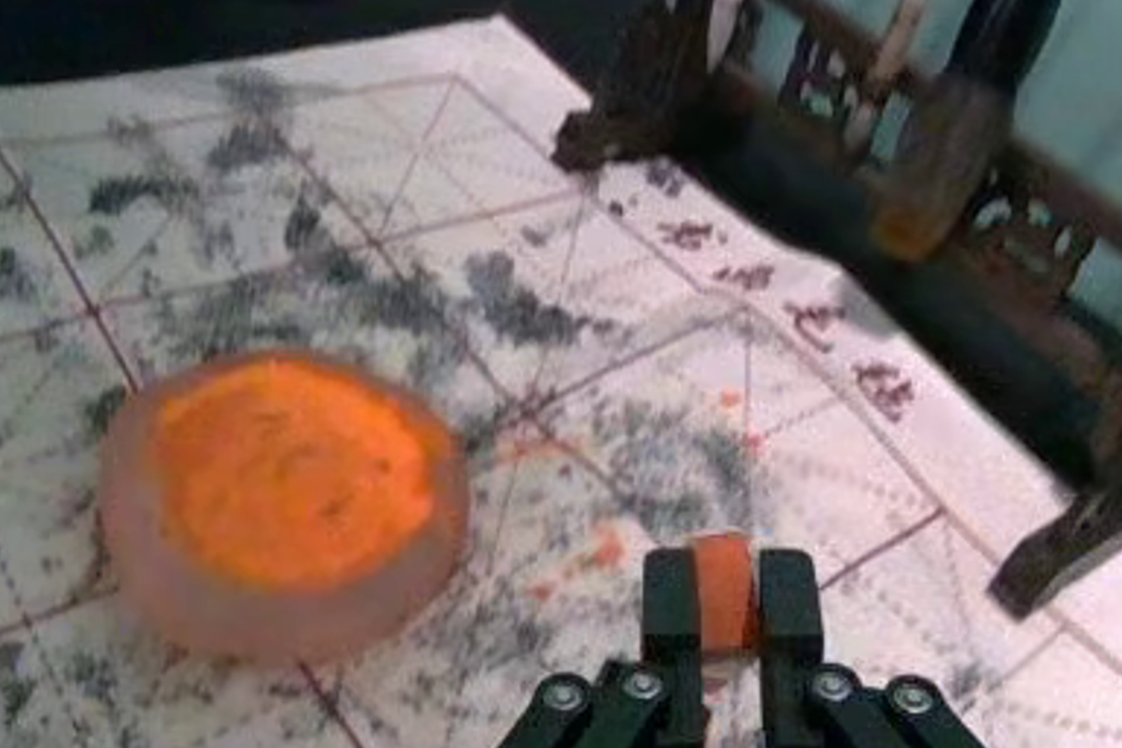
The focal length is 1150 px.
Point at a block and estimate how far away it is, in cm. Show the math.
Position in the image: (726, 597)
Endpoints: (721, 532), (733, 654)
Apparent size = sqrt((733 - 721)**2 + (654 - 532)**2) = 123 px
Real size ~ 1.6 cm
Distance from the camera = focal length * real size / apparent size = 1150 * 1.6 / 123 = 15.0 cm
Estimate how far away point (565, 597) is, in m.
0.310
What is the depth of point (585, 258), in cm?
44.4
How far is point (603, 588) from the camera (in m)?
0.315
